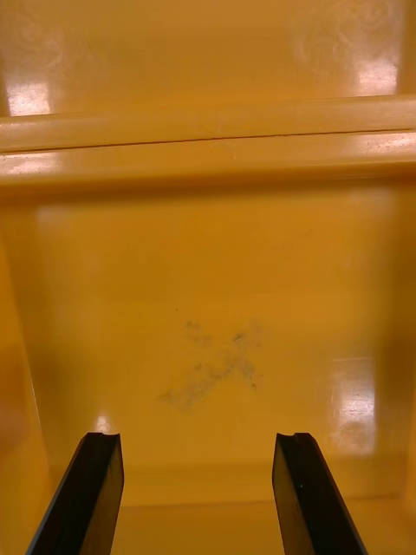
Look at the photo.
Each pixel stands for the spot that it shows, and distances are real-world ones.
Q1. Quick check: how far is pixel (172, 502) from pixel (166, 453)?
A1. Pixel (172, 502) and pixel (166, 453) sit about 2.0 inches from each other.

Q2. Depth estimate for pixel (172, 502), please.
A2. Pixel (172, 502) has a depth from the camera of 11.4 inches.

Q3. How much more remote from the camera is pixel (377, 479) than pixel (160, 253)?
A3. From the viewpoint, pixel (377, 479) is farther than pixel (160, 253) by approximately 1.9 inches.

